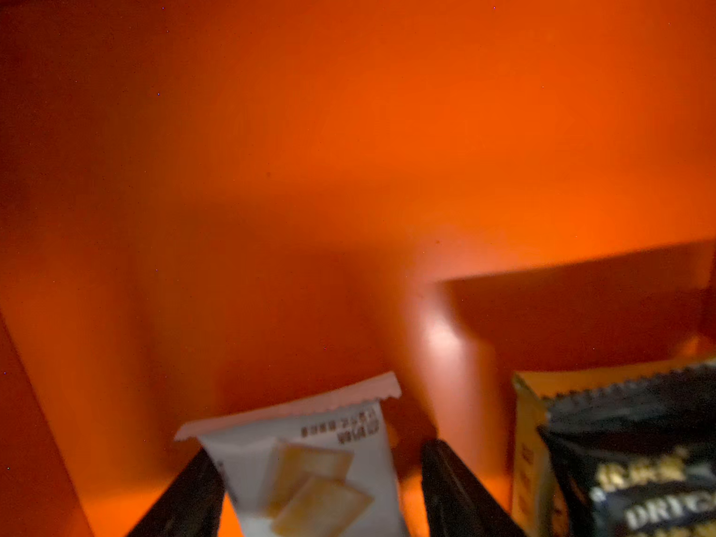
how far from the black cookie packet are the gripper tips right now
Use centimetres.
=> roughly 7.7 cm
